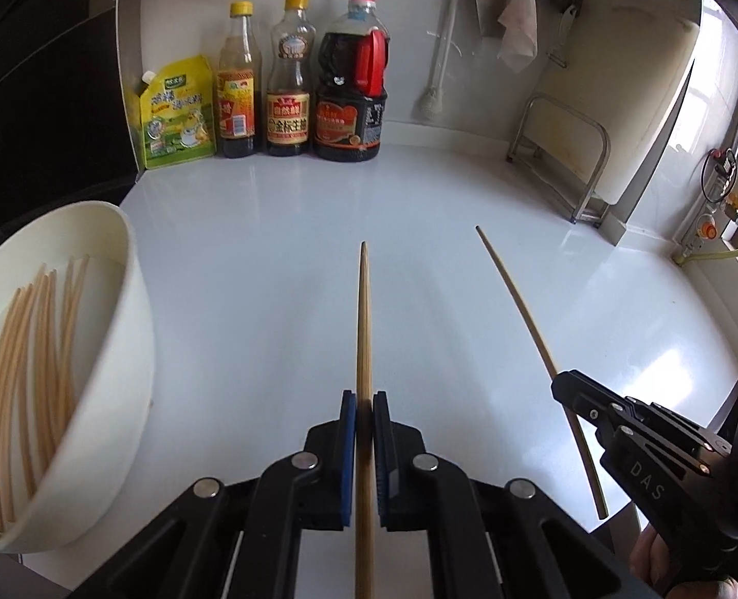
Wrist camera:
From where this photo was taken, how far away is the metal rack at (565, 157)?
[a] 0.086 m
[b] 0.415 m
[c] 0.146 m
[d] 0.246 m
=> [b] 0.415 m
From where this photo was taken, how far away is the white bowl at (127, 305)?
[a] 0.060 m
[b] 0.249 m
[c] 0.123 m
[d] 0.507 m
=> [c] 0.123 m
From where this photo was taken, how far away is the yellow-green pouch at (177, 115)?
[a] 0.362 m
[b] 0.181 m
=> [a] 0.362 m
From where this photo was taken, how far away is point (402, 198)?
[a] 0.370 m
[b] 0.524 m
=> [a] 0.370 m
